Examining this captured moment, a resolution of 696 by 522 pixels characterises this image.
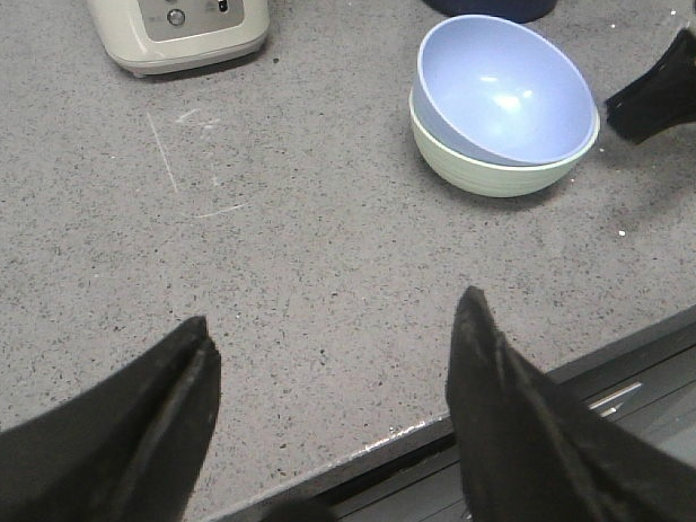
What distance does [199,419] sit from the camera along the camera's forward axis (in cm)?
10.2

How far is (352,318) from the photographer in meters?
0.353

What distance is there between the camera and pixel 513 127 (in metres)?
0.444

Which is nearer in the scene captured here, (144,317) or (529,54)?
(144,317)

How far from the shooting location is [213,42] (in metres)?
0.476

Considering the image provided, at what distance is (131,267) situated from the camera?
37.3 cm

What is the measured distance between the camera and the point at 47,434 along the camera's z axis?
0.072 m

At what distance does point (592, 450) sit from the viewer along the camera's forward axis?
73 mm

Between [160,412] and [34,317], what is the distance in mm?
312

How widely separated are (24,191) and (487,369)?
0.420 m

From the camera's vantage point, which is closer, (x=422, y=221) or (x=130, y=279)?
(x=130, y=279)

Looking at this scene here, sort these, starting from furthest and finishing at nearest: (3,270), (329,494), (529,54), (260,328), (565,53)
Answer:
(565,53) → (529,54) → (3,270) → (260,328) → (329,494)

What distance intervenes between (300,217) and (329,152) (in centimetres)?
7.2

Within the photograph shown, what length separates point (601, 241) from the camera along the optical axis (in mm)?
395

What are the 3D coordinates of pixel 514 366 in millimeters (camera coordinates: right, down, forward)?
(28, 18, 94)

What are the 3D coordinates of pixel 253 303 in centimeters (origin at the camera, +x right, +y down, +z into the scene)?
(-6.1, 2.8, 35.8)

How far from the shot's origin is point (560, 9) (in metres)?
0.587

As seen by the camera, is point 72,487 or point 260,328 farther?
point 260,328

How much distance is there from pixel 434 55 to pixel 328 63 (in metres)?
0.150

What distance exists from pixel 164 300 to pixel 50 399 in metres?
0.083

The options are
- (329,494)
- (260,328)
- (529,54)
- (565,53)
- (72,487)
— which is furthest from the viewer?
(565,53)

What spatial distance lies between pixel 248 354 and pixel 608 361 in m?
0.245

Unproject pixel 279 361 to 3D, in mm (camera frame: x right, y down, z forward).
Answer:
(-41, 60, 335)
